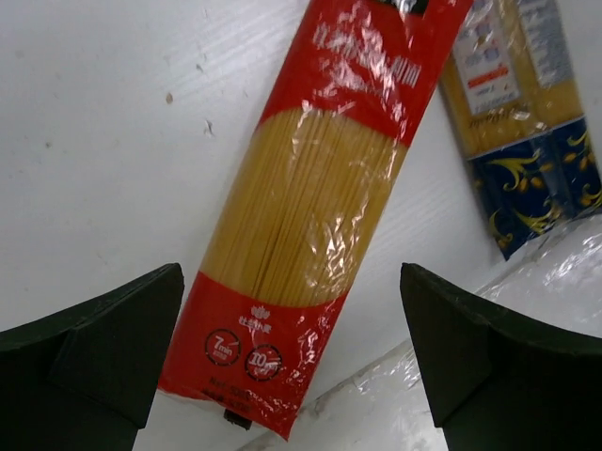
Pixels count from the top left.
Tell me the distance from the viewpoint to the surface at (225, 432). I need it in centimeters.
23.1 cm.
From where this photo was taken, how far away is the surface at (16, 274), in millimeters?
About 201 mm from the camera.
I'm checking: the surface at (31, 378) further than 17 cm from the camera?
no
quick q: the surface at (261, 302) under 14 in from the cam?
yes
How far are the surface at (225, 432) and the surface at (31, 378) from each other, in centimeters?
Around 19.0 cm, point to point.
